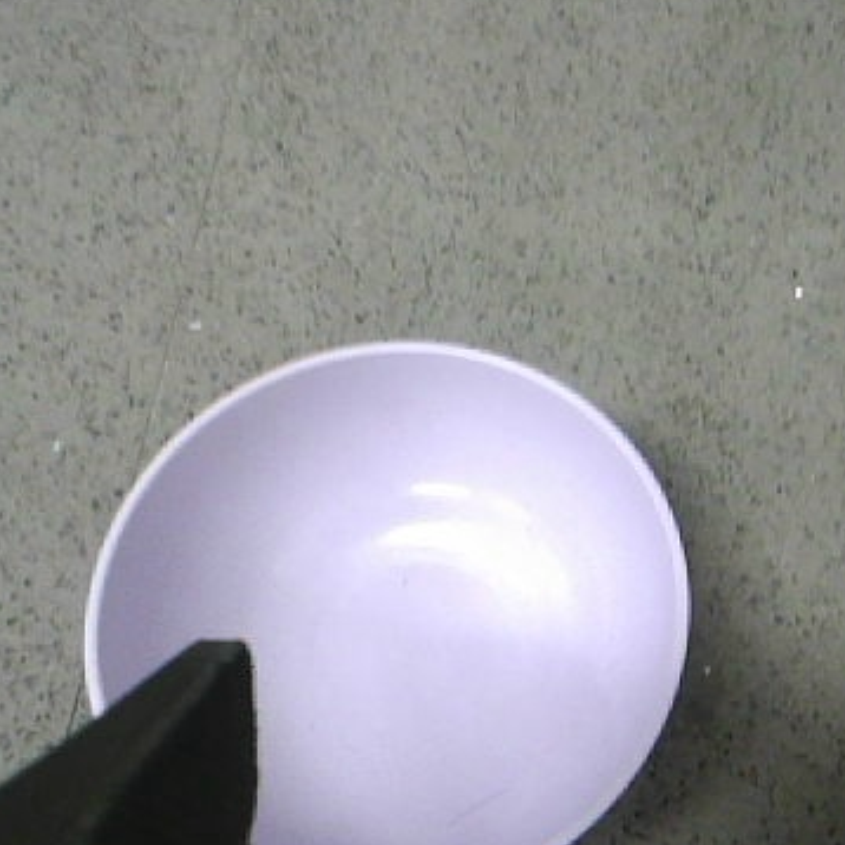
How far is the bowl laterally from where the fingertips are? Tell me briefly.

The off-center distance of the bowl from the gripper centerline is 35 millimetres left.

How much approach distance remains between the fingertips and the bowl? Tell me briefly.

Measured along the approach axis, the fingertips are short of the bowl by 184 millimetres.

